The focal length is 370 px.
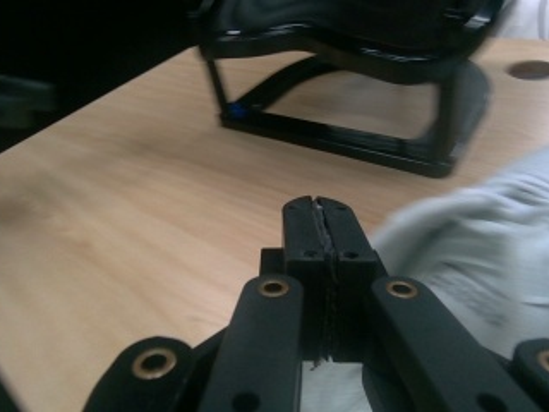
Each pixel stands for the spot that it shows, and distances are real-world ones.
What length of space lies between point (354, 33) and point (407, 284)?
0.253m

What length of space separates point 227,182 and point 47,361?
19.8cm

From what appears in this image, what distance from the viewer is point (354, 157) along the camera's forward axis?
1.128 feet

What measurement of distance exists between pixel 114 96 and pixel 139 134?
161mm

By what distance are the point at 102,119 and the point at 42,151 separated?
3.49 inches

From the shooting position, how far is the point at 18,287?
31.2 centimetres

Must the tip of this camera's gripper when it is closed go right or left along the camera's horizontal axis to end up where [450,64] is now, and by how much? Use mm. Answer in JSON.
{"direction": "right", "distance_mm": 105}

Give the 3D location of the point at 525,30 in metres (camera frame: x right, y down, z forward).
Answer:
(1.249, -0.874, 1.809)

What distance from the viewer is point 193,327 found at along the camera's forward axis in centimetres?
24.9

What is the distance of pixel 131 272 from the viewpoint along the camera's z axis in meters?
0.298

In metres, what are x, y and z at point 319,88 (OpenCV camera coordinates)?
(0.057, -0.146, 0.462)

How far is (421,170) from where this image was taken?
30.8 centimetres

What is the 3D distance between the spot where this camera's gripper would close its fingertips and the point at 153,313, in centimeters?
19.3

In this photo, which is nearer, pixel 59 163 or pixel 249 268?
pixel 249 268

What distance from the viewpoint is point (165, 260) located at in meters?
0.301

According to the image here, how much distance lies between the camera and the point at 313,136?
1.203 feet

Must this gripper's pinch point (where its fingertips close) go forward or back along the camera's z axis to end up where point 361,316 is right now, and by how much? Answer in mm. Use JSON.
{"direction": "back", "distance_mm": 35}

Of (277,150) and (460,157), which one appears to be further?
(277,150)

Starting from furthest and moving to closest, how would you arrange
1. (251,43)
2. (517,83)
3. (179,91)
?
1. (179,91)
2. (517,83)
3. (251,43)

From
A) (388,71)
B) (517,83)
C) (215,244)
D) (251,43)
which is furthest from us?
(517,83)

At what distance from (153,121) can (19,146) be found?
0.199 metres

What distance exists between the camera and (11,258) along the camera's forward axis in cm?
34.3

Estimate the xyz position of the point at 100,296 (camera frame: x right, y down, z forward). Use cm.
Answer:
(-13.3, 6.9, 28.7)

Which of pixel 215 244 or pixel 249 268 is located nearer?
pixel 249 268

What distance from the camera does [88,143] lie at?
0.484 metres

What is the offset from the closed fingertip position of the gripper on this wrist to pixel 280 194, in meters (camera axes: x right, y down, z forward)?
(-0.006, -0.016, 0.218)

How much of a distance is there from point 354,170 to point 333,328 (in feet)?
0.876
